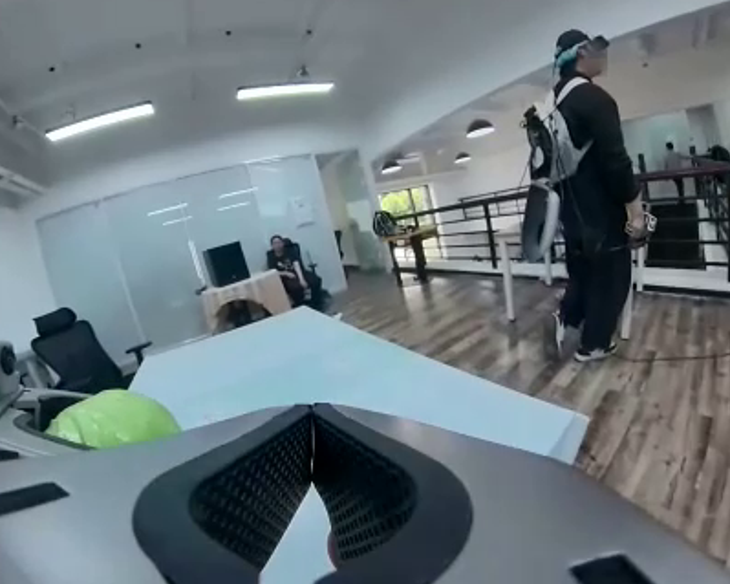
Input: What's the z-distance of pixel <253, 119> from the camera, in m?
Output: It's about 3.208 m away.
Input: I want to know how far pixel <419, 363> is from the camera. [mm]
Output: It's roughly 669 mm from the lens.
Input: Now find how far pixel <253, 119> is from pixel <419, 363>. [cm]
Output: Estimated: 396.4 cm.
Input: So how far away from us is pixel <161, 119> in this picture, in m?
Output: Looks like 2.612 m.
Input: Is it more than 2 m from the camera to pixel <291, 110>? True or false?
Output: True
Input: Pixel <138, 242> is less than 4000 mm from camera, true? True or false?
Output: True
